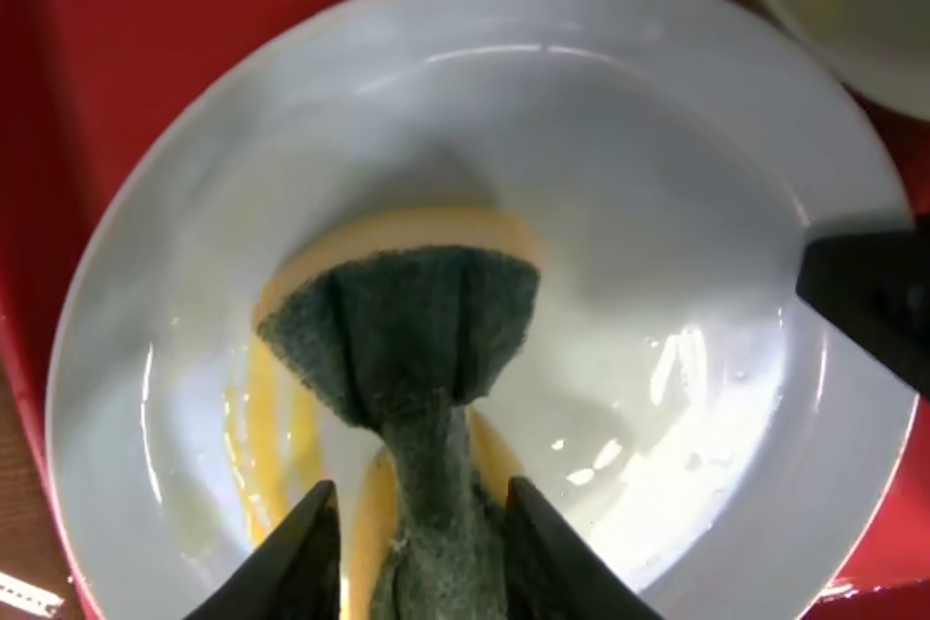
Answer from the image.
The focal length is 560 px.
<question>With the least rotation, the arm should get the red tray at column 55, row 80 off the edge of the image. Should the camera yaw left or right?</question>
<answer>right</answer>
<question>If I flick the white plate at column 634, row 119 sideways toward whichever left-or-right border of the image is farthest, does it go right or left?</question>
<answer>left</answer>
